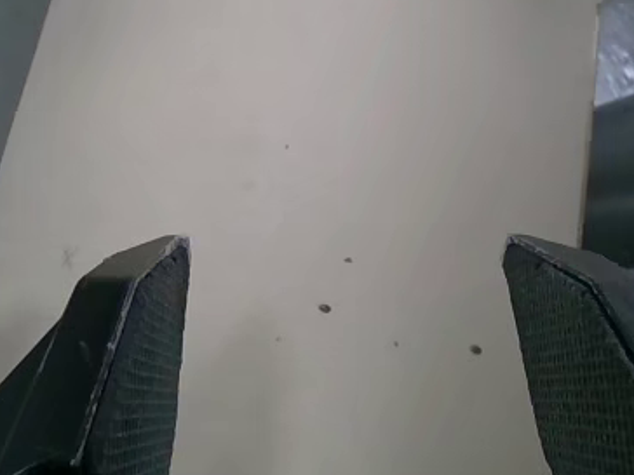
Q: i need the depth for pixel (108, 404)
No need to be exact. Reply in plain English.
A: Pixel (108, 404) sits 7cm from the camera.
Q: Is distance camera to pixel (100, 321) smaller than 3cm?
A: no
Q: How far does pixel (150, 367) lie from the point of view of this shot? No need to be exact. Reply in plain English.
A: Measured from the camera, pixel (150, 367) is 8cm away.
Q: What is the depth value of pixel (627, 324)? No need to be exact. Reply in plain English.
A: Pixel (627, 324) lies at roughly 7cm from the camera.
